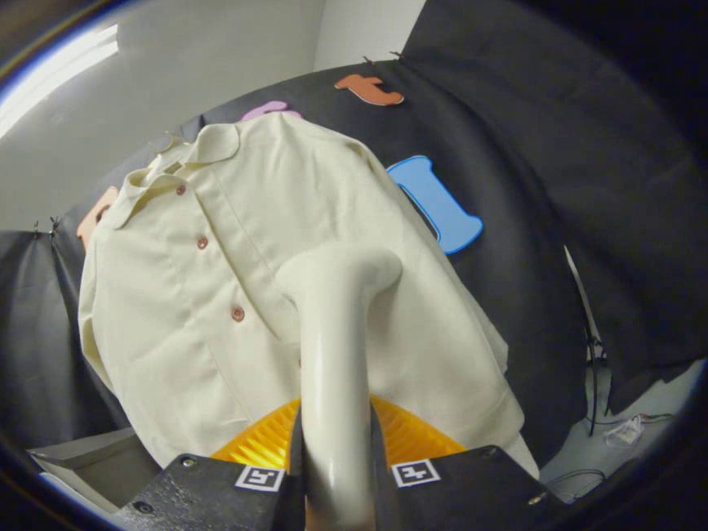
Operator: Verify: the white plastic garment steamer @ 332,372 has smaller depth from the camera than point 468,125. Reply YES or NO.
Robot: YES
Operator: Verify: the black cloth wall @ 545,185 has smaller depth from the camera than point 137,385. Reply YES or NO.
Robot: NO
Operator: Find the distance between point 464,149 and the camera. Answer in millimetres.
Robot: 664 mm
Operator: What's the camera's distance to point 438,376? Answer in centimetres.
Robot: 19.8 cm
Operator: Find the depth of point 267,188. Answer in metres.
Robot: 0.280 m
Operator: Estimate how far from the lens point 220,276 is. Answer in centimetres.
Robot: 23.7 cm
